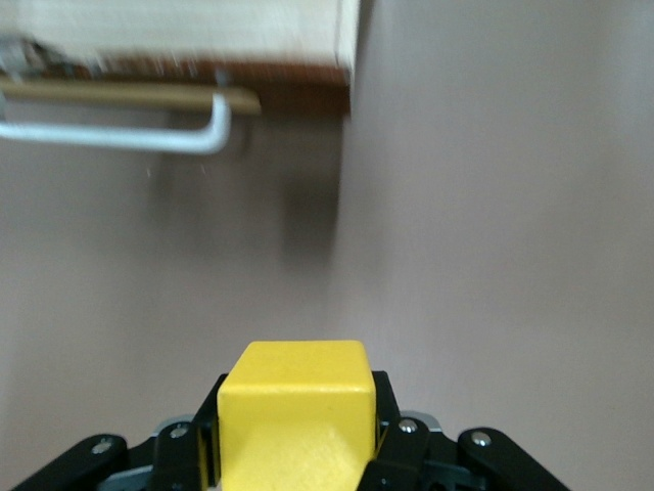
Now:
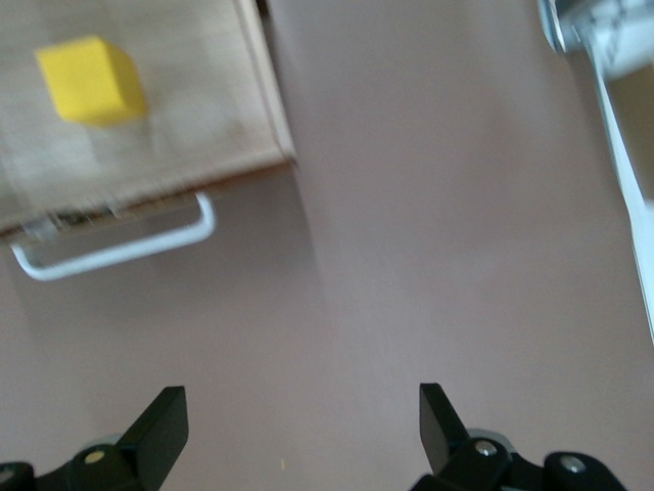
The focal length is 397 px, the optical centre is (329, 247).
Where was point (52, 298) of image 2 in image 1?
[18, 182]
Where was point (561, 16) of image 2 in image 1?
out of view
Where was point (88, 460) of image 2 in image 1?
on the gripper
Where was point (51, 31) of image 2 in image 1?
out of view
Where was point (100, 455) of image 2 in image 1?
on the gripper
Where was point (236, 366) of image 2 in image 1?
[187, 340]
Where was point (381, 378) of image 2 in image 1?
hidden
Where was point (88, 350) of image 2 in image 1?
[30, 255]
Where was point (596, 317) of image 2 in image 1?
out of view
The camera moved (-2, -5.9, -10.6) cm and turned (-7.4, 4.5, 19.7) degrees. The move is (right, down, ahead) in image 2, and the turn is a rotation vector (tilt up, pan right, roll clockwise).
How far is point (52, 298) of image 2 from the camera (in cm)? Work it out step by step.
Same point in image 1: (18, 182)
Lens distortion: small
Without the rotation = (18, 182) rotated by (7.4, -4.5, -19.7) degrees = (-53, 248)
Shift in x = -53 - 52 = -105 px
Pixels from centre = -53 - 329 = -382 px
Depth = (focal length * move right - pixels from centre * move ahead) / shift = (397 * (-2) - (-382) * (-10.6)) / (-105) = (-794 - 4049.2) / (-105) = -4843.2 / (-105) = 46.1 cm
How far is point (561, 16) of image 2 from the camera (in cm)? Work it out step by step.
Same point in image 1: out of view, so can't triangulate
Estimated depth: about 43.2 cm
